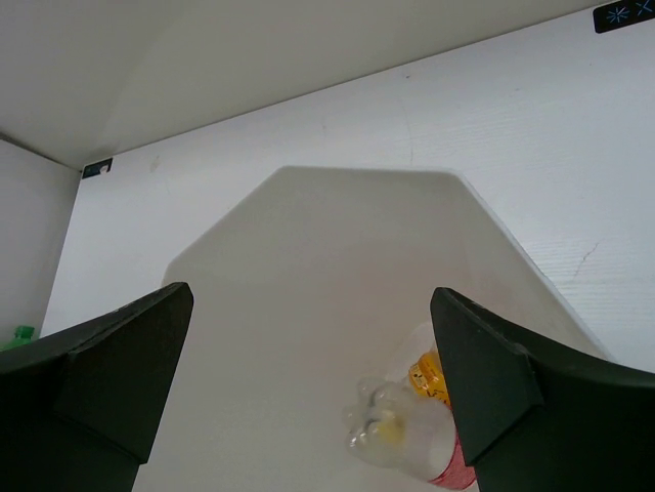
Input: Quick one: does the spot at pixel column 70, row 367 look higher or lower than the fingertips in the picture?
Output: lower
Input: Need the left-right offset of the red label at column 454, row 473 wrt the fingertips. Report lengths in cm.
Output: 12 cm to the right
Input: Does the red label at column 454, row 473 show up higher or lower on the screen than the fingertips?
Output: lower
